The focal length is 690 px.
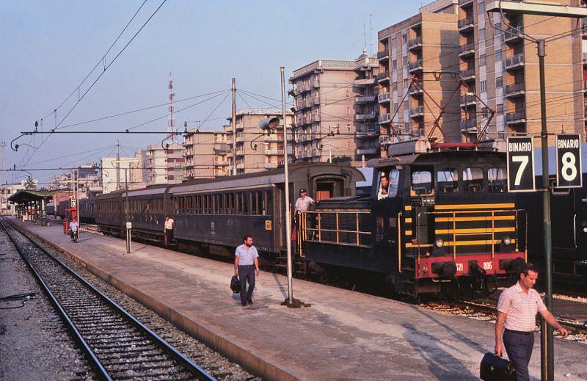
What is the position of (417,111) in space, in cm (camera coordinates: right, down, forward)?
(1255, -804, 7012)

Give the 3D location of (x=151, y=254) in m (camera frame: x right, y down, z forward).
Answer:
(-7.01, 3.15, 34.12)

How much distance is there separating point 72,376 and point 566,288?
1384 cm

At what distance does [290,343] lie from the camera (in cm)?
1159

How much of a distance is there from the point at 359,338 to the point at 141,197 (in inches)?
1368

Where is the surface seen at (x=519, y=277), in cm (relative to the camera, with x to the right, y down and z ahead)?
(250, 97, 764)

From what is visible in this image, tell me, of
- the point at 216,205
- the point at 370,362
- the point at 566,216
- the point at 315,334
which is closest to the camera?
the point at 370,362

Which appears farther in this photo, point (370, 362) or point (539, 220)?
point (539, 220)

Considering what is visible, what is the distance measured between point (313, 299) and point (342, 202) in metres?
3.08

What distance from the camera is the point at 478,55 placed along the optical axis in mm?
61938

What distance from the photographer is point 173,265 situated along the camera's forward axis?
27.4m

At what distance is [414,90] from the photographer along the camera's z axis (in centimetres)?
7000

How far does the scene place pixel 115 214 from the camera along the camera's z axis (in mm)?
53719

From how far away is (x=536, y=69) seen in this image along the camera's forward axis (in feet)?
183

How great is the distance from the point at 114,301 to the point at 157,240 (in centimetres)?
2217

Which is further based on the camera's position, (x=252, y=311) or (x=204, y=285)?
(x=204, y=285)

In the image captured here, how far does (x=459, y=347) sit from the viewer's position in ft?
36.0

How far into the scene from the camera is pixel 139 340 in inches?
547

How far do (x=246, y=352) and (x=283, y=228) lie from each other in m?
11.5

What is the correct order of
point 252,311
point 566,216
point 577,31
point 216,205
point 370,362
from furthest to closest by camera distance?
point 577,31, point 216,205, point 566,216, point 252,311, point 370,362

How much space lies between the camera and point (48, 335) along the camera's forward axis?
14.7 metres

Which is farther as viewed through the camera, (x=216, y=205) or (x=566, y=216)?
(x=216, y=205)

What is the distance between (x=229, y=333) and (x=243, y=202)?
13338mm
